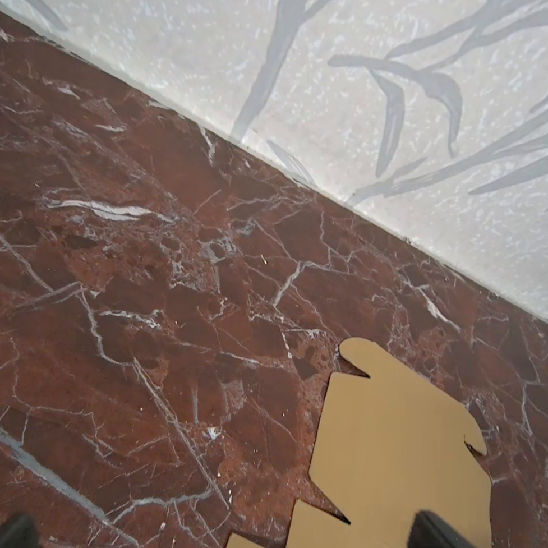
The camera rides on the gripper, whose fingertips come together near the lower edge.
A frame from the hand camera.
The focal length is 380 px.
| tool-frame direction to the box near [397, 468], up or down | Down. |
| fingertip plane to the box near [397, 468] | 22.6 centimeters. |
